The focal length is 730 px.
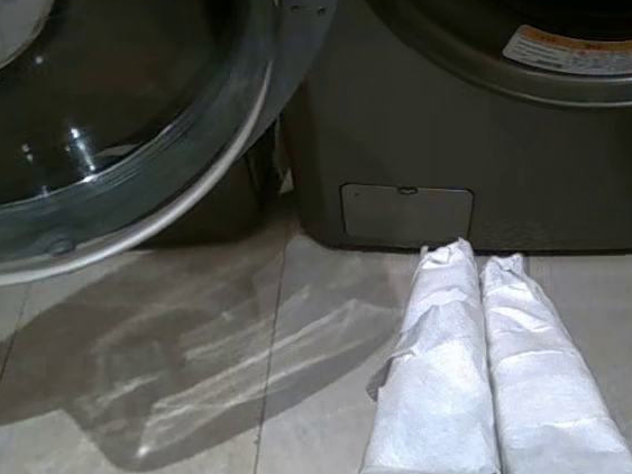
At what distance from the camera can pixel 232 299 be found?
99.3 centimetres

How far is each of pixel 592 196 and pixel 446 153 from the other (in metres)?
0.20

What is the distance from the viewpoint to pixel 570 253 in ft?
3.23

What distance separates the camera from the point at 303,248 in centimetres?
103.2

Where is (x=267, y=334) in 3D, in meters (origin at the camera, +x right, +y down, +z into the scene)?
(-0.061, 0.128, 0.958)

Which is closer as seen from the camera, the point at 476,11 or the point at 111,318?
the point at 476,11

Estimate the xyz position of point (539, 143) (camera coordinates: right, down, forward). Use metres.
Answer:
(0.253, -0.106, 0.807)

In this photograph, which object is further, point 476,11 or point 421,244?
point 421,244

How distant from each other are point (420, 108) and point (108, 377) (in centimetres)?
51.3

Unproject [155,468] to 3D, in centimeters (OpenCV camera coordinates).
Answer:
(-18.8, 27.5, 86.4)

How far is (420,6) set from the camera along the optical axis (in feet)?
2.34

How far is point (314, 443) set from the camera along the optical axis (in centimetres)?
86.4

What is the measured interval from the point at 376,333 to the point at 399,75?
0.35 m

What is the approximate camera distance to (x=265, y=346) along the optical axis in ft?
3.11

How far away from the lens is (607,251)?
98.2 cm

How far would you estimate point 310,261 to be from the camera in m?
1.02

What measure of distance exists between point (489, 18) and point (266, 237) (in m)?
0.46

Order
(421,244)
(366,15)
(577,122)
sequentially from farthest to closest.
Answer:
(421,244) > (577,122) > (366,15)

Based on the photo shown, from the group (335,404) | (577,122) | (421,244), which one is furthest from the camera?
(421,244)

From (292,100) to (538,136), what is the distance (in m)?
0.27

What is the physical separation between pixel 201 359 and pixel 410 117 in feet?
1.34

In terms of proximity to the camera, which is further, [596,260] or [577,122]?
[596,260]

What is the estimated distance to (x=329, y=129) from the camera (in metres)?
0.83
